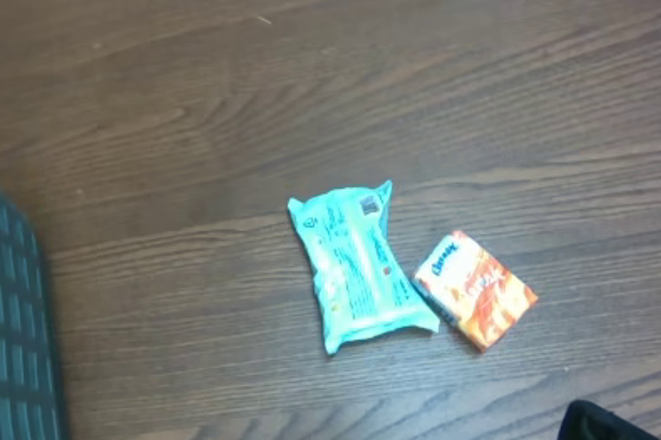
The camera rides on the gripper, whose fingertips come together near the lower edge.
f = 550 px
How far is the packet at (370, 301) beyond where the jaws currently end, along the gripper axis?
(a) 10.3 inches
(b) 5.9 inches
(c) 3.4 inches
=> (a) 10.3 inches
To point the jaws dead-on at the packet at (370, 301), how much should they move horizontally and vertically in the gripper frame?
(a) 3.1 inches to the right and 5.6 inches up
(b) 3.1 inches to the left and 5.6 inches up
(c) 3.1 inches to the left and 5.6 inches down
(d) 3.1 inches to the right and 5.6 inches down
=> (d) 3.1 inches to the right and 5.6 inches down
